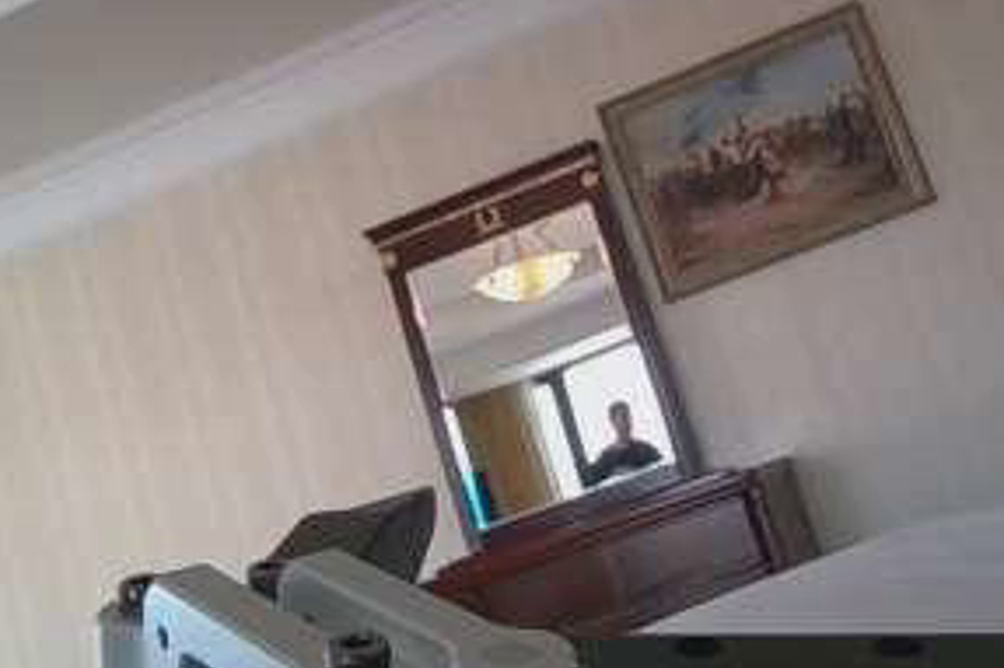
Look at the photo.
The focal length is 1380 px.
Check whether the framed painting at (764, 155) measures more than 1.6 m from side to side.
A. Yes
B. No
B.
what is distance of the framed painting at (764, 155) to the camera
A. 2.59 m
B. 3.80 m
B.
